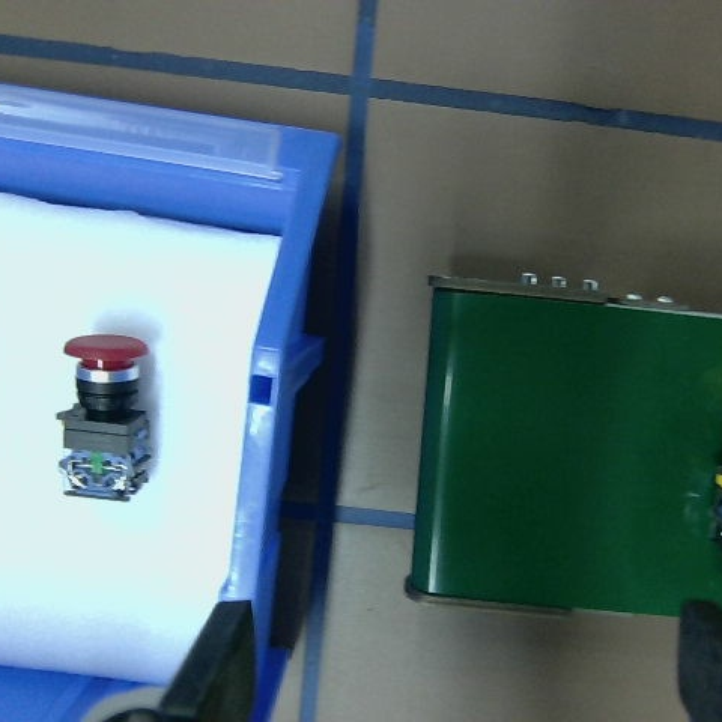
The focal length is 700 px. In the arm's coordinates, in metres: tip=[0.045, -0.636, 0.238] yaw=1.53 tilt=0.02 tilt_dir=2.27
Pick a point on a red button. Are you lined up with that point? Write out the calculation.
Red button: at (109, 352)
Where the gripper would land: (444, 446)
Gap right in the image ≈ -0.158 m
Gap up in the image ≈ 0.048 m
Image right, in the arm's axes = (cos(yaw), sin(yaw)) = (cos(1.53), sin(1.53)) = (0.041, 0.999)
Image up, in the arm's axes = (-sin(yaw), cos(yaw)) = (-0.999, 0.041)
Move = gap right * image right + gap up * image up = -0.158 * (0.041, 0.999) + 0.048 * (-0.999, 0.041) = (-0.054, -0.156) m
Goal = tip + move = (0.045, -0.636) + (-0.054, -0.156) = (-0.009, -0.792) m
Length of the move = sqrt((-0.054)^2 + (-0.156)^2) = 0.165 m
Lined up (within 0.02 m)? 0.165 >= 0.02, so no
